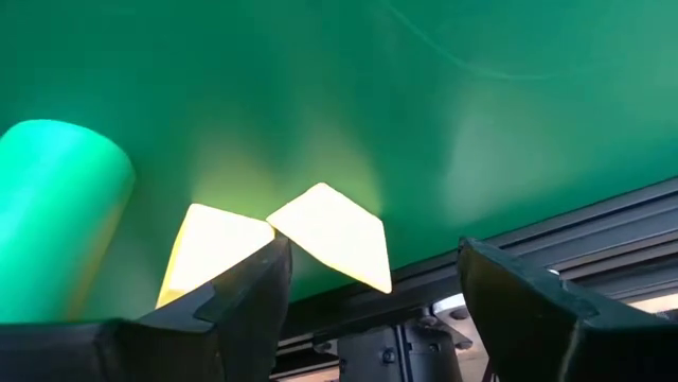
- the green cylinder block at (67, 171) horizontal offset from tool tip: Left by 78 mm
